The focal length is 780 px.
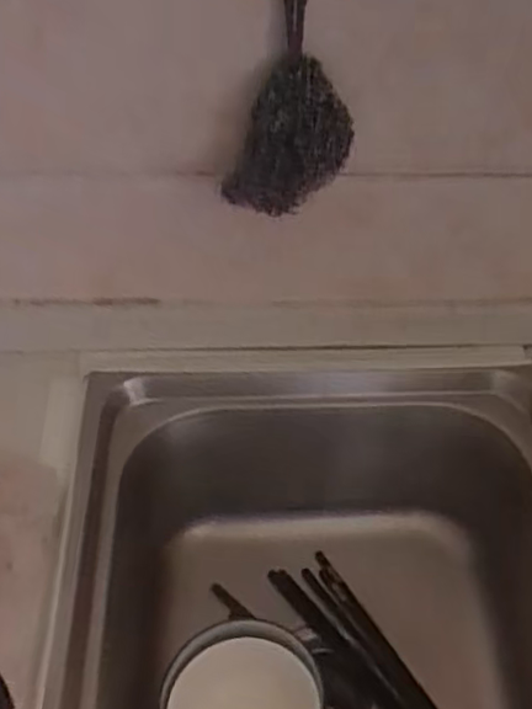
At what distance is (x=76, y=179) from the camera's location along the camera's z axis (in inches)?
22.72

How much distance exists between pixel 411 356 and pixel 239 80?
0.31 metres

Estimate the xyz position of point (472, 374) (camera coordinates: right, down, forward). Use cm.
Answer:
(17.9, 1.8, 66.8)

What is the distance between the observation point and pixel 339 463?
2.321ft

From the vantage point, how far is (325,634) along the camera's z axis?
0.70 m

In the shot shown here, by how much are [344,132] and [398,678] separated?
0.47 meters

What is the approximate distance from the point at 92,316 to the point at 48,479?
16.3 cm

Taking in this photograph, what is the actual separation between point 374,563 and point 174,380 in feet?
0.85

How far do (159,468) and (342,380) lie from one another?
0.575 ft

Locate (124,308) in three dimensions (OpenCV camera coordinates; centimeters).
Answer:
(-11.7, -3.8, 66.0)

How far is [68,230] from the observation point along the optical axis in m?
0.61

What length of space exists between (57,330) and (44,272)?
5.3 centimetres

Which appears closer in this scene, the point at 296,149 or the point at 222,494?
the point at 296,149

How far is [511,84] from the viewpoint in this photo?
1.751 feet

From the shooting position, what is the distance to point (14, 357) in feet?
2.22

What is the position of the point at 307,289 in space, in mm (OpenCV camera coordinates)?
(34, -53, 650)

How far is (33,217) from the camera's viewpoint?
606 millimetres

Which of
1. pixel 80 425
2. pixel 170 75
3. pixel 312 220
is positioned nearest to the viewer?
pixel 170 75

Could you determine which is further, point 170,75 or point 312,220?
point 312,220

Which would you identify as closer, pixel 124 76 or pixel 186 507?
pixel 124 76

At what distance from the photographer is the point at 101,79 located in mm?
534

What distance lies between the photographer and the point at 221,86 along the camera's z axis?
49.9cm

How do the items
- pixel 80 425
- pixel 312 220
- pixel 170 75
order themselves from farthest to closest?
pixel 80 425
pixel 312 220
pixel 170 75
